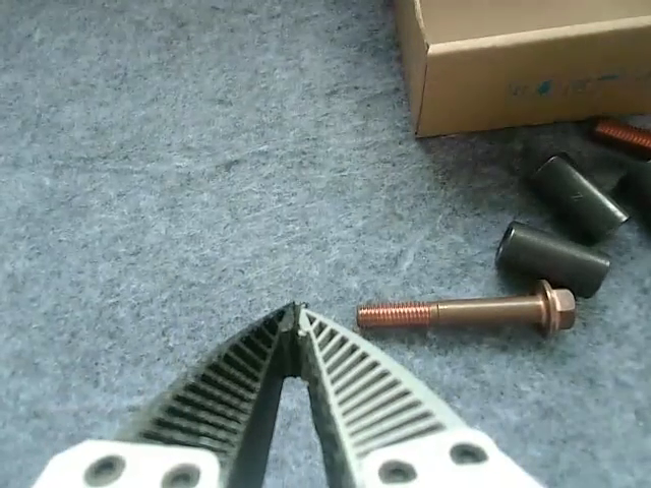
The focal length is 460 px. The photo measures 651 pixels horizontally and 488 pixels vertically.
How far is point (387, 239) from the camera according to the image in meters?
0.185

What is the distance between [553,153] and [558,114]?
0.016m

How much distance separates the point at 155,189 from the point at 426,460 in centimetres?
17.3

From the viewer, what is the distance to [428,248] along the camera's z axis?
0.597 feet

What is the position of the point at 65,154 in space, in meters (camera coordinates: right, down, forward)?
(-0.124, -0.043, 0.220)

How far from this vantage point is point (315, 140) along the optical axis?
0.676ft

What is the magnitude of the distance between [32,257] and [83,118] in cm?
7.3

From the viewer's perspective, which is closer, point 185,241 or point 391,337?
point 391,337

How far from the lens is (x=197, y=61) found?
0.230 meters

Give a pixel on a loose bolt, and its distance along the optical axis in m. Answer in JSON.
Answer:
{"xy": [468, 309], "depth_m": 0.164}

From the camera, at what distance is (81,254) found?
200 mm

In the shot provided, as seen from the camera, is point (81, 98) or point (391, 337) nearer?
point (391, 337)

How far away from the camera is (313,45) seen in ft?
0.740

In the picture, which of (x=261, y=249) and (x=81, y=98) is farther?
(x=81, y=98)

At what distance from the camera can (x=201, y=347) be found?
0.179 meters

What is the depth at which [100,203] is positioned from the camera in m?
0.208

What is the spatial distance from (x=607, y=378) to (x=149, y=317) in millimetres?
171

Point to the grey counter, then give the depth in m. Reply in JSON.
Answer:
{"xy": [152, 151], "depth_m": 0.214}

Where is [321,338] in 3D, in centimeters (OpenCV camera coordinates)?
(-0.1, 2.4, 11.5)
